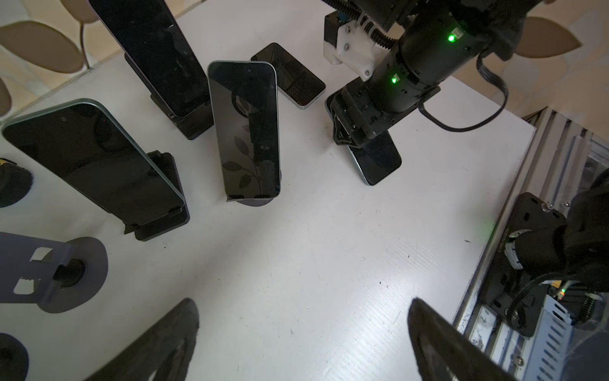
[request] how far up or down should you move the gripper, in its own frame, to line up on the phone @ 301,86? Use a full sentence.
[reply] In the gripper frame, the vertical correction needed to align with the phone @ 301,86 is 71 mm up.
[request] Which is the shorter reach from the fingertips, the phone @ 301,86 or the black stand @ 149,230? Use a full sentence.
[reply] Between the phone @ 301,86 and the black stand @ 149,230, the end effector is closest to the black stand.
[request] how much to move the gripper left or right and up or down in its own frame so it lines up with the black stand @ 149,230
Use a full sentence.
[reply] The sideways and vertical offset from the gripper's axis to the black stand @ 149,230 is 209 mm to the left and 89 mm down.
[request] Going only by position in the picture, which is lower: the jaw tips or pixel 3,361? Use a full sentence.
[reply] In the picture, pixel 3,361 appears lower than the jaw tips.
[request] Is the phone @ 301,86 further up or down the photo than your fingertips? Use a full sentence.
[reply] The phone @ 301,86 is further up in the photo.
